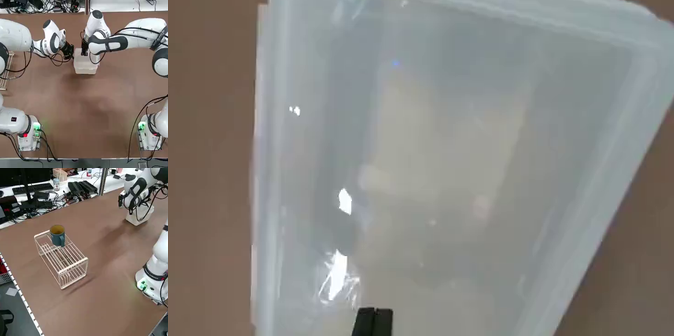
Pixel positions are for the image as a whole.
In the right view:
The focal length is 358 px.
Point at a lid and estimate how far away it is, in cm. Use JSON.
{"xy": [451, 161], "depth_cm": 25.4}
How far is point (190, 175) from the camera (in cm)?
28.6
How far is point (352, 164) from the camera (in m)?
0.259
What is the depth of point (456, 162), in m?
0.254
